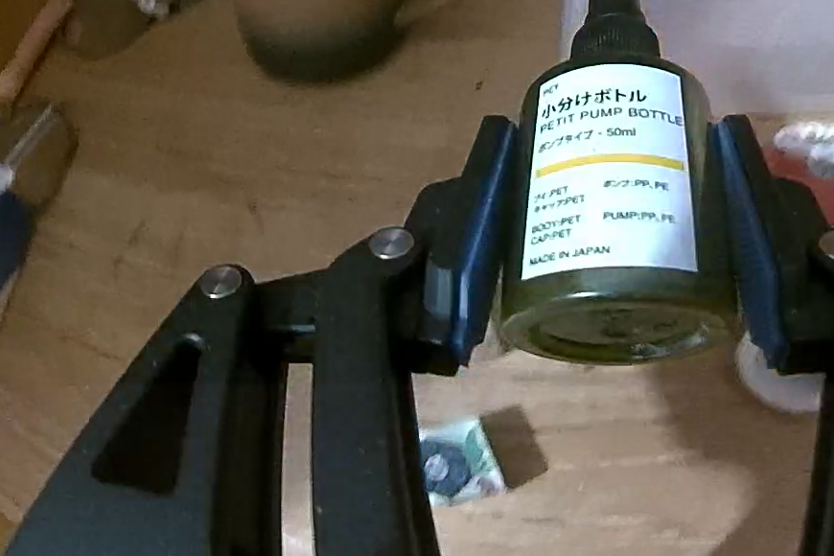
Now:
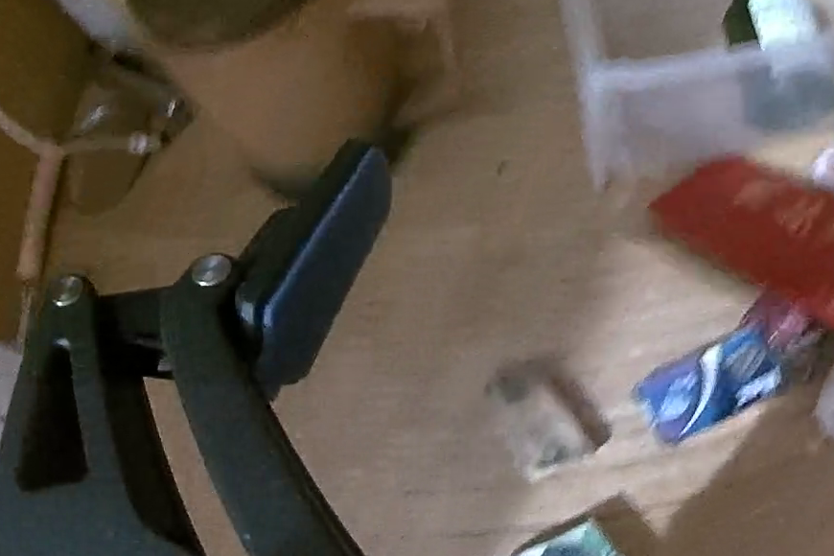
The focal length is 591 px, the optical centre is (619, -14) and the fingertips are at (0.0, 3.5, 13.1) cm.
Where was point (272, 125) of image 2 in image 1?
out of view
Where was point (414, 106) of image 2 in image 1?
[415, 8]
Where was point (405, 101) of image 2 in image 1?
[408, 3]
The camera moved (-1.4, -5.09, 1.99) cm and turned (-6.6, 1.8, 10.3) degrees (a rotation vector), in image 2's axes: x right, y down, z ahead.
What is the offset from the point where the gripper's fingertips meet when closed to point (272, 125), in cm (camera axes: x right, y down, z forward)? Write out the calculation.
Match in image 1: out of view, so can't triangulate
Depth by eye ≈ 17.6 cm
Right of the camera ≈ -12.1 cm
Down from the camera ≈ 4.8 cm
Offset = (right, down, depth) − fingertips = (-12.1, 4.8, 17.6) − (0.0, 3.5, 13.1) = (-12.1, 1.3, 4.5) cm
Between the fingers? no
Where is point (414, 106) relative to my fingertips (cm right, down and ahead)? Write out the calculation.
Match in image 1: (415, 8)
Lens distortion: small
With the camera's turn undone = (415, 8) rotated by (6.6, -1.8, -10.3) degrees = (396, -22)
Parallax in y = -22 − 106 = -128 px
Pixels from centre = -22 − (-14) = -8 px
Depth = (focal length × move down − pixels from centre × move ahead) ÷ parallax = (591 × (-5.09) − (-8) × 1.99) ÷ (-128) = (-3008.19 − (-15.92)) ÷ (-128) = -2992.27 ÷ (-128) = 23.4 cm
Right of the camera ≈ -8.6 cm
Down from the camera ≈ 5.0 cm
Offset = (right, down, depth) − fingertips = (-8.6, 5.0, 23.4) − (0.0, 3.5, 13.1) = (-8.6, 1.5, 10.3) cm
Between the fingers? no
